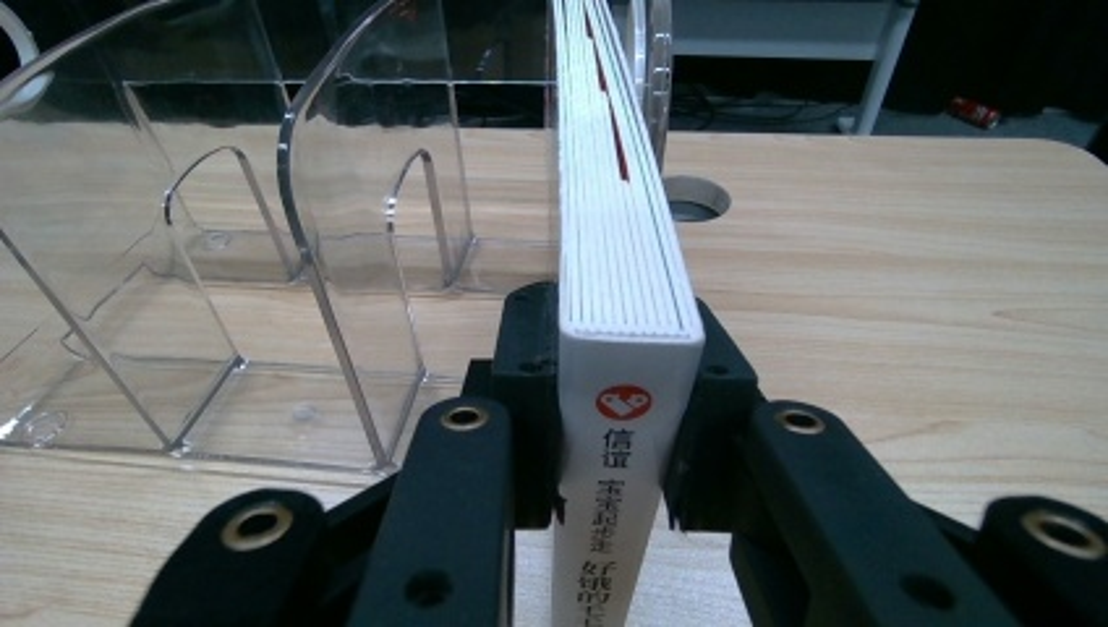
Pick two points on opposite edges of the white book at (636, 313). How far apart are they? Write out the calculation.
True size ≈ 1.7 cm
Edges: (561, 313), (697, 314)
Size in the image = √((697 - 561)² + (314 - 313)²) = 136 px
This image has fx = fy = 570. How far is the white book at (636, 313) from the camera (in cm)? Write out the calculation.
Depth = focal length · true size / size in the image = 570 · 1.7 / 136 = 7.1 cm
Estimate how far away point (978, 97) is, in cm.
178.4
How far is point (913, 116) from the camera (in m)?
1.827
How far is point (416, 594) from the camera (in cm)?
4.9
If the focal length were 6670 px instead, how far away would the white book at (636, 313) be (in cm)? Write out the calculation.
Depth = focal length · true size / size in the image = 6670 · 1.7 / 136 = 83.4 cm
